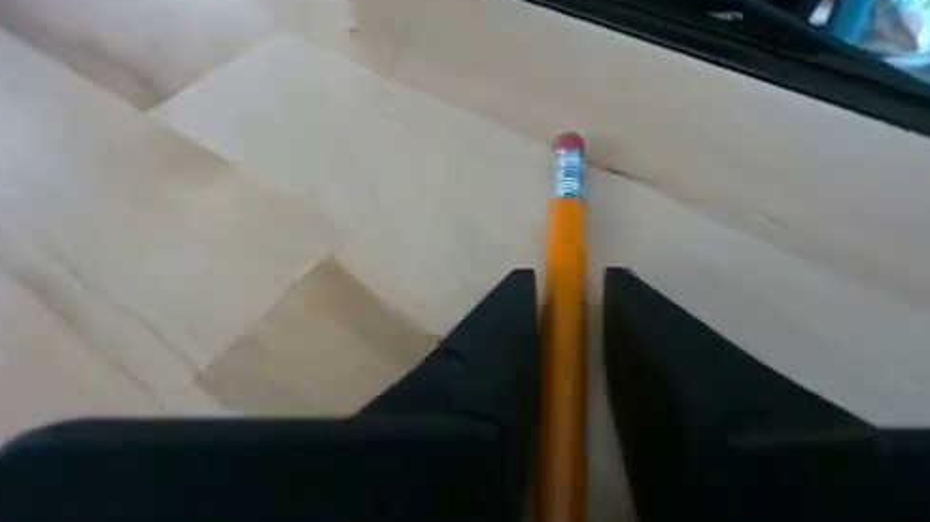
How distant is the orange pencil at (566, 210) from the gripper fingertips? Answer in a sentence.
Measured from the fingertips, the orange pencil at (566, 210) is 1.8 centimetres away.
